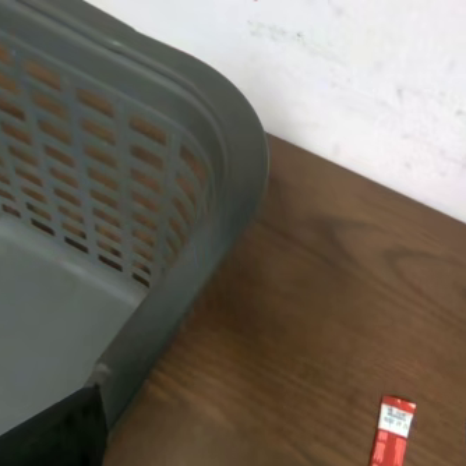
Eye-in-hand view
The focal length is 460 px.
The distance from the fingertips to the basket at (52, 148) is 11.9 inches.
